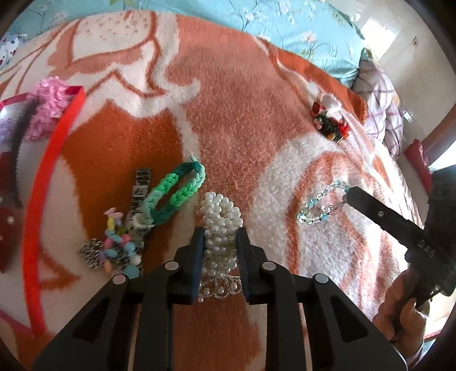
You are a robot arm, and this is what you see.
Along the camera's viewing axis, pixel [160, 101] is 22.8cm out.
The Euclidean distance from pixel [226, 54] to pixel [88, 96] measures 28.4cm.
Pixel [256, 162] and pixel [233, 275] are 13.4cm apart.
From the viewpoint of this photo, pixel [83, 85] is 17.8cm away.
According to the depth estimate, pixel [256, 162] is 20.6cm from the camera.
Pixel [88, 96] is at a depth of 17.7cm.
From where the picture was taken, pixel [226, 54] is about 30.2cm away.
